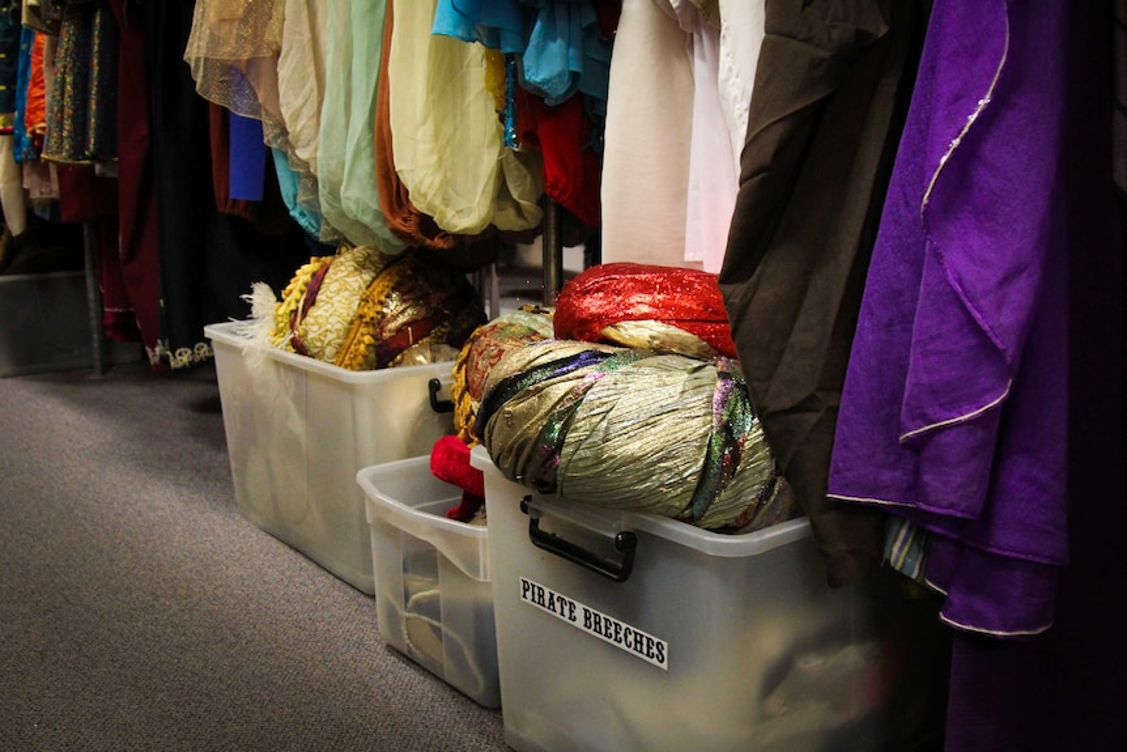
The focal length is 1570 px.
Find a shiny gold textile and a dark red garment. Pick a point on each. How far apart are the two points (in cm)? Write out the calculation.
Shiny gold textile: pixel (633, 434), depth ≈ 160.2 cm
Dark red garment: pixel (643, 302), depth ≈ 175.4 cm
Offset across the image ≈ 14.3 cm
Depth offset = 175.4 − 160.2 = 15.2 cm
Total distance = √(offset across the image² + depth offset²) = √(14.3² + 15.2²) = 20.9 cm
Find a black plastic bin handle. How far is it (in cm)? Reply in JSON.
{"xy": [581, 552], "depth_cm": 169.7}
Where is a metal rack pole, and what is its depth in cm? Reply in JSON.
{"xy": [93, 298], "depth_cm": 402.1}
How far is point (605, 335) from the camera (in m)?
1.769
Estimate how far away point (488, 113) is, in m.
2.161
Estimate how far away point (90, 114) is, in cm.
299.2
